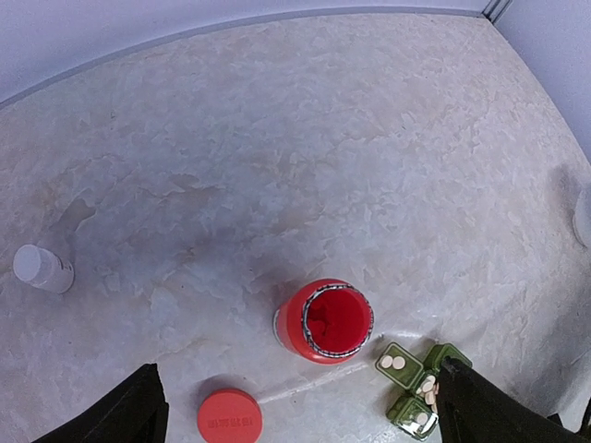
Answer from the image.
If the small white bottle at [38, 267] were pushed directly away from the red plastic bottle at [325, 323], would it move to the right or left in the image? left
If the small white bottle at [38, 267] switched sides relative to the gripper, would it end up on the camera's left? no
